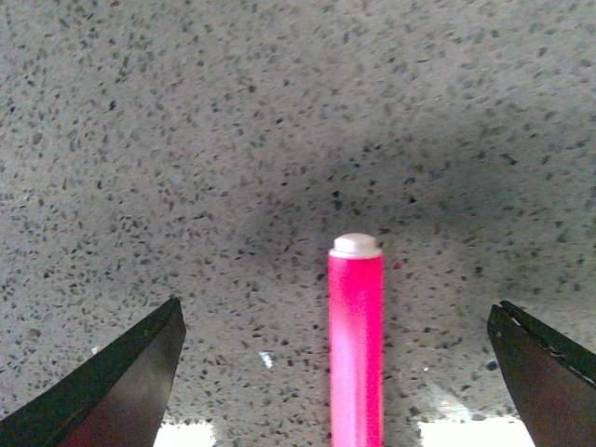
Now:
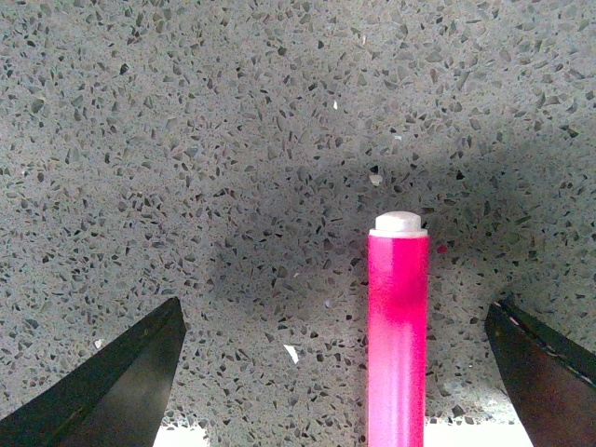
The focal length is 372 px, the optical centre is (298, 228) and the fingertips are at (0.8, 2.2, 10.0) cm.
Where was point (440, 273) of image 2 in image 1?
[397, 287]
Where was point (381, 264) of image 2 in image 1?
[339, 282]
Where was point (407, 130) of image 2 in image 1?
[364, 159]
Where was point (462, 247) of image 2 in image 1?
[415, 264]
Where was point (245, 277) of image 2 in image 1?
[223, 291]
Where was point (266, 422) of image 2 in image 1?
[244, 420]
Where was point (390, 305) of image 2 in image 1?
[347, 318]
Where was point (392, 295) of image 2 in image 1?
[349, 309]
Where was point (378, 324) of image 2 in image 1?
[338, 334]
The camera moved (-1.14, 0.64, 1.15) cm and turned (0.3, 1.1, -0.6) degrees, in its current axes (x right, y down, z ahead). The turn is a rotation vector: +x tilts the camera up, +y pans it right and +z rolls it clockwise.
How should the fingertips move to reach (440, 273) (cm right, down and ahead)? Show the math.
In image 1: (397, 287)
Lens distortion: small
Without the rotation = (397, 287) rotated by (-0.3, -1.1, 0.6) degrees = (389, 290)
Parallax in x = 389 - 440 = -51 px
Pixels from centre = 389 - 298 = 91 px
Depth = (focal length * move right - pixels from centre * move ahead) / parallax = (372 * (-1.14) - 91 * 1.15) / (-51) = (-424.08 - 104.65) / (-51) = -528.73 / (-51) = 10.4 cm
Right of the camera = (x - centre x) * depth / focal length = (440 - 298) * 10.4 / 372 = 4.0 cm
Down from the camera = (y - centre y) * depth / focal length = (273 - 228) * 10.4 / 372 = 1.3 cm
Offset = (right, down, depth) - fingertips = (4.0, 1.3, 10.4) - (0.8, 2.2, 10.0) = (3.2, -0.9, 0.4) cm
Would closing now pinch that exact spot? maybe
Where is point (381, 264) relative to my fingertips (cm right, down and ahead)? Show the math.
In image 1: (339, 282)
Lens distortion: small
Without the rotation = (339, 282) rotated by (-0.3, -1.1, 0.6) degrees = (331, 284)
Parallax in x = 331 - 381 = -50 px
Pixels from centre = 331 - 298 = 33 px
Depth = (focal length * move right - pixels from centre * move ahead) / parallax = (372 * (-1.14) - 33 * 1.15) / (-50) = (-424.08 - 37.95) / (-50) = -462.03 / (-50) = 9.2 cm
Right of the camera = (x - centre x) * depth / focal length = (381 - 298) * 9.2 / 372 = 2.1 cm
Down from the camera = (y - centre y) * depth / focal length = (264 - 228) * 9.2 / 372 = 0.9 cm
Offset = (right, down, depth) - fingertips = (2.1, 0.9, 9.2) - (0.8, 2.2, 10.0) = (1.3, -1.3, -0.8) cm
Would closing now pinch that exact spot? maybe
